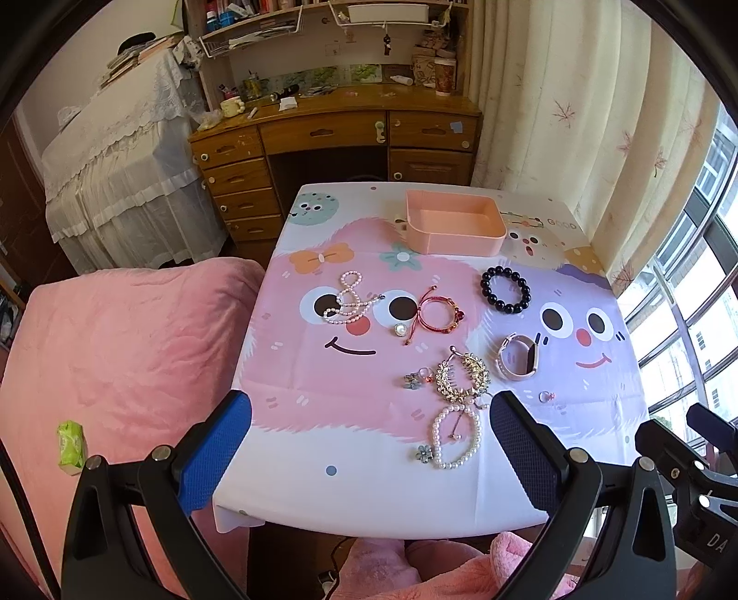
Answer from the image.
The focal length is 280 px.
Query: So how far away from us is the charms @ <415, 379> in this picture? A rough figure will do.
Result: 354 millimetres
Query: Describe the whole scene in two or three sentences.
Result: A table with a cartoon-face cover stands in a room, with several bracelets and a pink open tray on top. Behind it is a wooden desk with drawers, with a pink-covered surface to the left and a curtained window to the right. Dark gripper jaws with blue pads reach in from the bottom of the view.
Query: How far away does the charm @ <423, 455> sit from the point where this was shot? A rough figure will do.
Result: 298 millimetres
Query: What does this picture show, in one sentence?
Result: It shows a robot-style gripper over a colourful table scattered with jewellery in a furnished room.
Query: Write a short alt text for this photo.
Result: Assorted bracelets and a pink tray on a cartoon-patterned table, seen between gripper jaws.
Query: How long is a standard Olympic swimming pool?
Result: 50 metres
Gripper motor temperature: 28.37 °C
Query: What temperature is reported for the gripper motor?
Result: 28.37 °C
